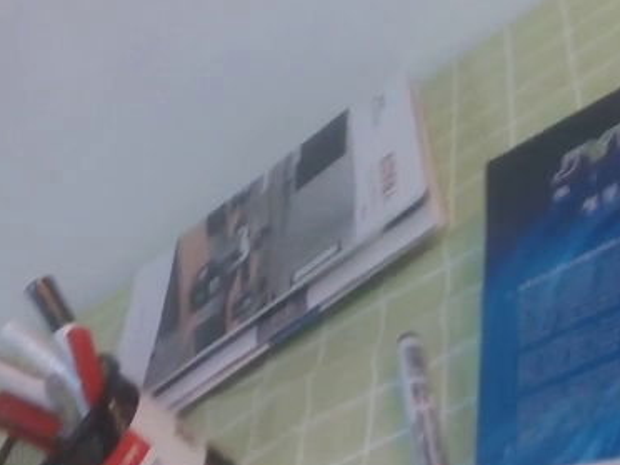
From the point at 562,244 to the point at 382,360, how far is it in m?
0.139

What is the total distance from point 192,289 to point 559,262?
1.244 feet

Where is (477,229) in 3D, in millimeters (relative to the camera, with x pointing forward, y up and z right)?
(581, 2, 97)

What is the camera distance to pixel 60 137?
0.899 metres

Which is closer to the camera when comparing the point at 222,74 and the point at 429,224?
the point at 429,224

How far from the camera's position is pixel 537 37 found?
2.359 ft

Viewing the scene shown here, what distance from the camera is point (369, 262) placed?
61.1 centimetres

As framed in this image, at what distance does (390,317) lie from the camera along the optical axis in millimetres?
576

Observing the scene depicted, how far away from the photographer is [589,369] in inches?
14.87

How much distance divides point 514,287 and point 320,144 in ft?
1.198

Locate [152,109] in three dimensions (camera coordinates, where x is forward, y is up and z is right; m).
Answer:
(0.869, 0.106, -0.134)

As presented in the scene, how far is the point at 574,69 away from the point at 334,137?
0.207m

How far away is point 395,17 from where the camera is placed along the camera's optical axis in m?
0.788

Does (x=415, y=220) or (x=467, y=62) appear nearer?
(x=415, y=220)

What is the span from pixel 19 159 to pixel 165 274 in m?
0.195

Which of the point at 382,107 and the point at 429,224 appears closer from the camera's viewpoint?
the point at 429,224

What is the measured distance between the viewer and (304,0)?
0.790 m

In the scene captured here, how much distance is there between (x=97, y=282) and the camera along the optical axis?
39.10 inches

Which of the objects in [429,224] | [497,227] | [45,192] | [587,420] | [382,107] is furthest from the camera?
[45,192]

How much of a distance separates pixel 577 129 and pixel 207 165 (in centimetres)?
44.3

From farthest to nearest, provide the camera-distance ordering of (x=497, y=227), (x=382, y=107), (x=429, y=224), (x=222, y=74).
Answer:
1. (x=222, y=74)
2. (x=382, y=107)
3. (x=429, y=224)
4. (x=497, y=227)

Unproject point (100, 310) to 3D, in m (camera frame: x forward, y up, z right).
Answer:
(0.960, -0.074, -0.198)

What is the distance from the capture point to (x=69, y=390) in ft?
1.808
